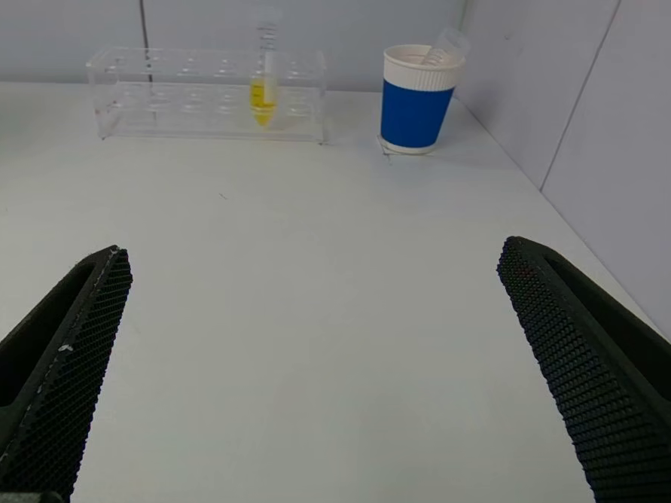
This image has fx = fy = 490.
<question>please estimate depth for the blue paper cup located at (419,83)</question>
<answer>45.3 centimeters</answer>
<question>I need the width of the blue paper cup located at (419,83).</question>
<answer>6.3 centimeters</answer>
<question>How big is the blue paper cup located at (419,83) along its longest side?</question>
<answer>11.1 centimeters</answer>
